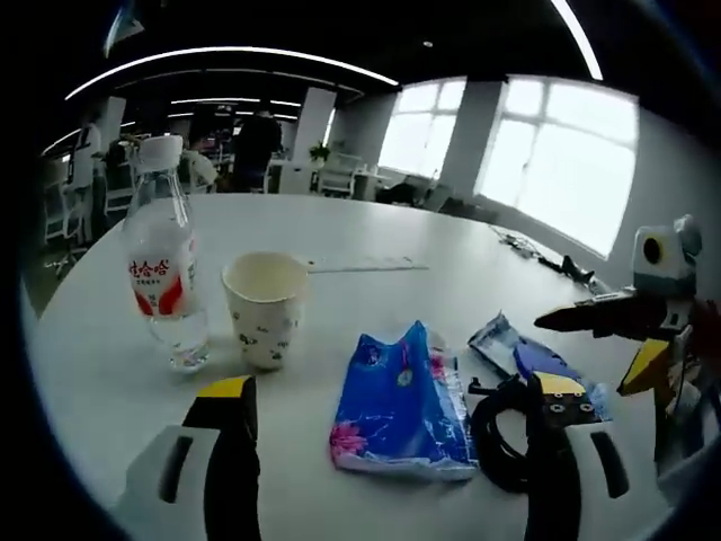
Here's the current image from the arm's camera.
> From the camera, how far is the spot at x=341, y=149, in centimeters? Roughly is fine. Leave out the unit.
514
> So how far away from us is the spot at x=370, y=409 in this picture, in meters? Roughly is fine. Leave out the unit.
0.16
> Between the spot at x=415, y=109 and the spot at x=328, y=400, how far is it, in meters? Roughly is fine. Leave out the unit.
4.40
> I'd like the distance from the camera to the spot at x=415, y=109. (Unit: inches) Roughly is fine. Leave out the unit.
132
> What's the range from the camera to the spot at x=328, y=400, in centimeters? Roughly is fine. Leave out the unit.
17
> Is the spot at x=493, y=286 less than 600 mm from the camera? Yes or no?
yes
